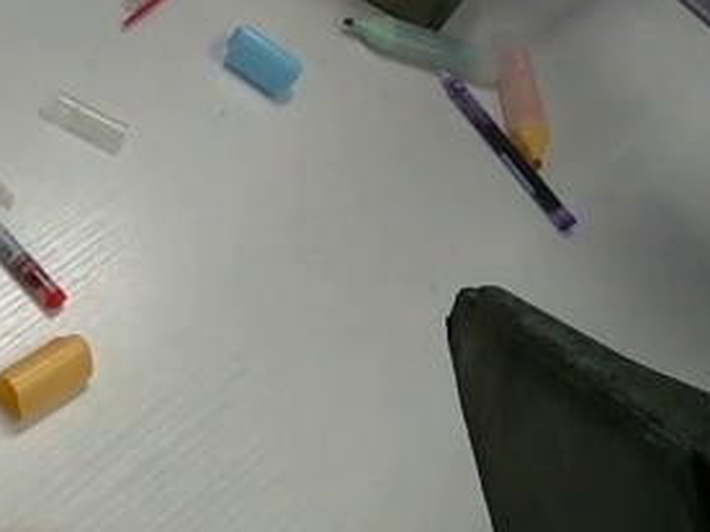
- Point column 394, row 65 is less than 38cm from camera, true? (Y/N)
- N
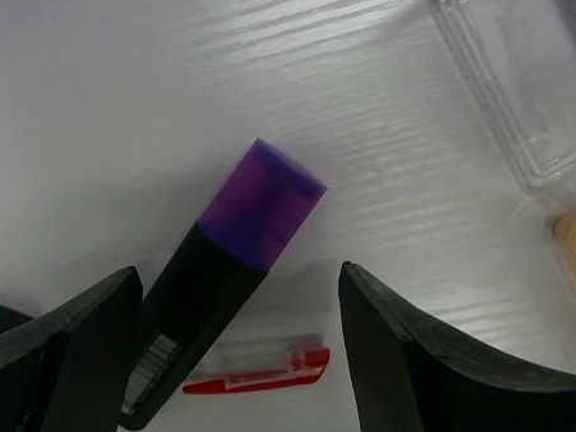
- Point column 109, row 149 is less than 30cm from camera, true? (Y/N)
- Y
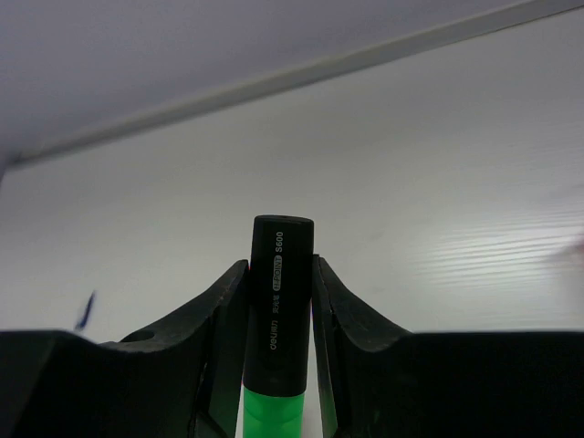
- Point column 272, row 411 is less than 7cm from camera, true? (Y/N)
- N
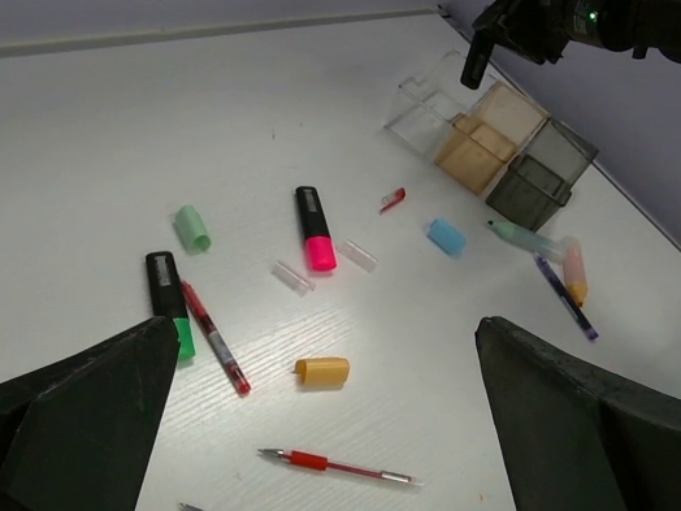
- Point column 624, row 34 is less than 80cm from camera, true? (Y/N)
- Y
